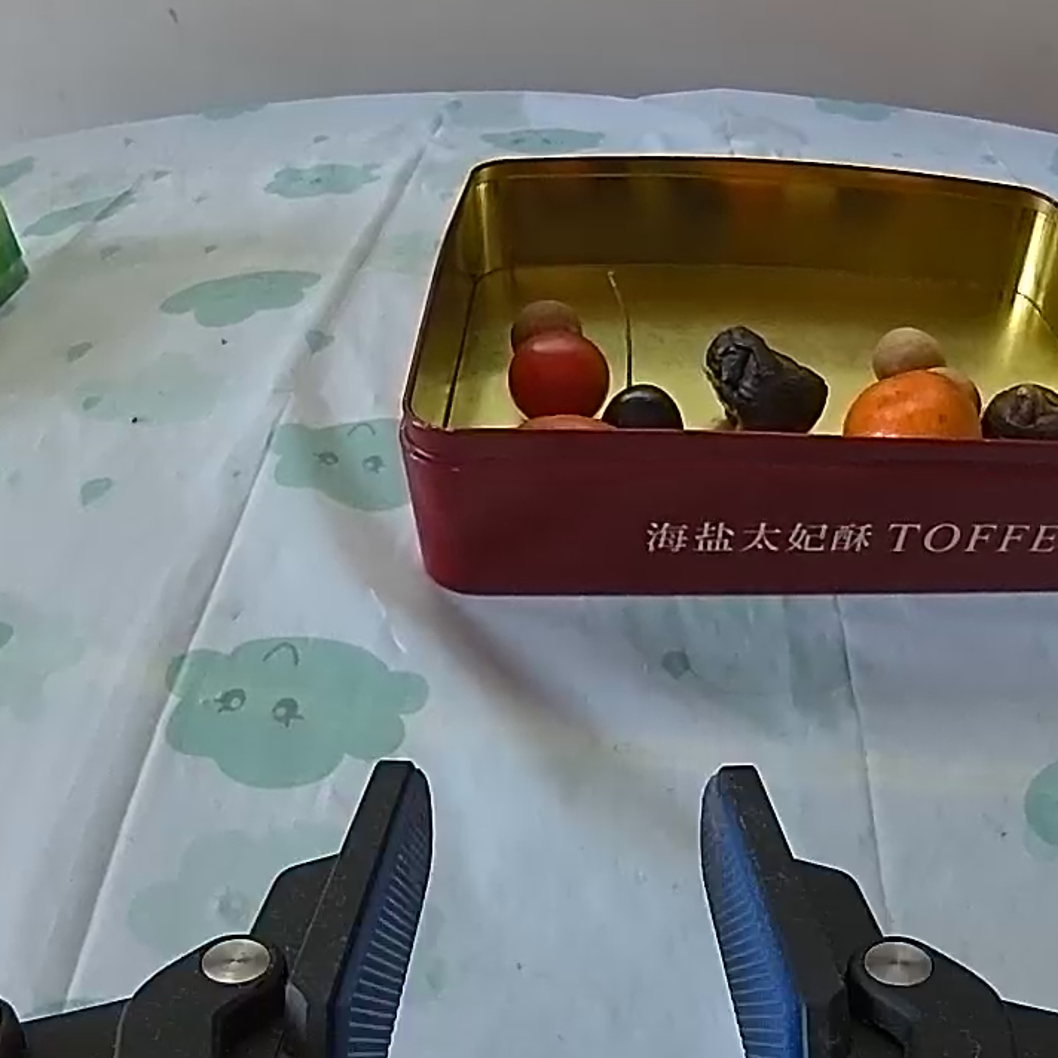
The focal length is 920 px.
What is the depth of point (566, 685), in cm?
21.6
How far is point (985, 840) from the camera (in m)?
0.180
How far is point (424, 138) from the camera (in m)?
0.486
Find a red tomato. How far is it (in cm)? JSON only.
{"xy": [559, 372], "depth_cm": 27.0}
